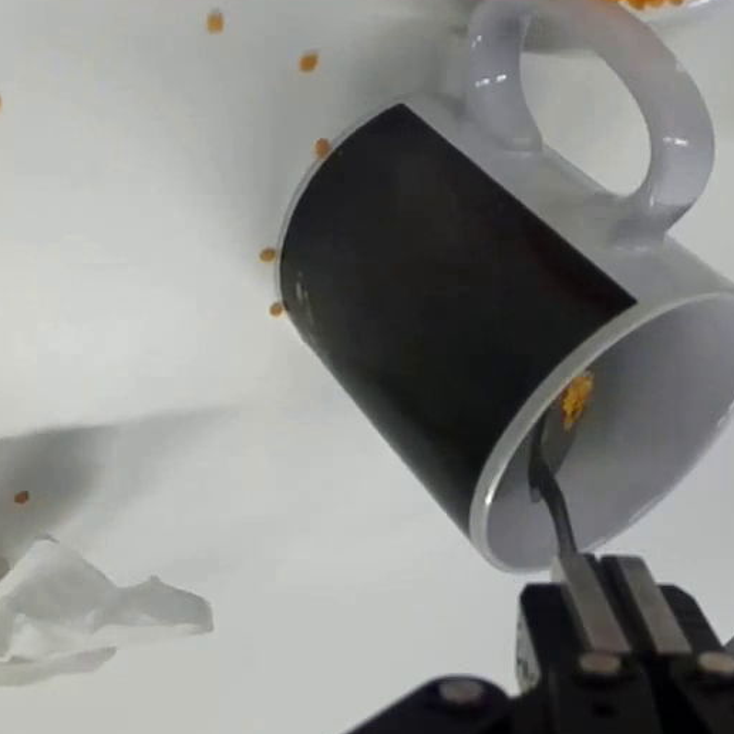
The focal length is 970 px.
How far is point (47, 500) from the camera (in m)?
0.280
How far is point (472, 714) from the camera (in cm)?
11.5
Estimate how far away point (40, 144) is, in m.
0.208
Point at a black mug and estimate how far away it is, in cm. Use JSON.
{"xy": [502, 305], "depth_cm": 21.2}
